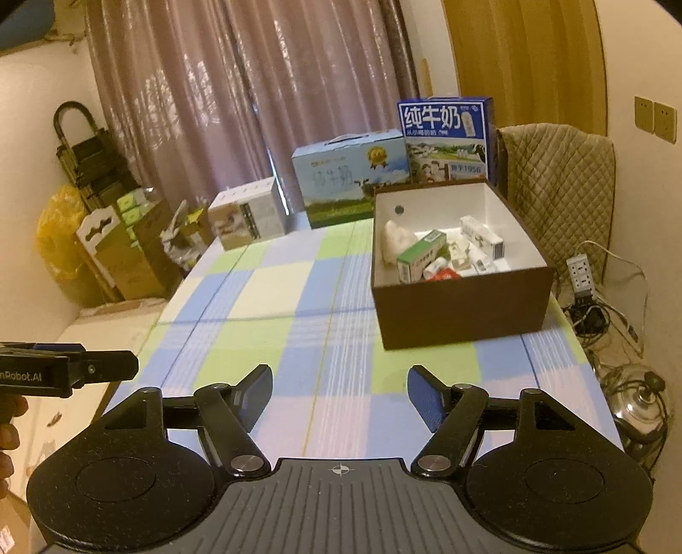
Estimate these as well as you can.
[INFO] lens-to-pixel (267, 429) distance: 0.389 m
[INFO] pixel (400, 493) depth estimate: 0.049 m
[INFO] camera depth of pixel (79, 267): 1.204 m
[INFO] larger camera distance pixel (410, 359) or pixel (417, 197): Pixel (417, 197)
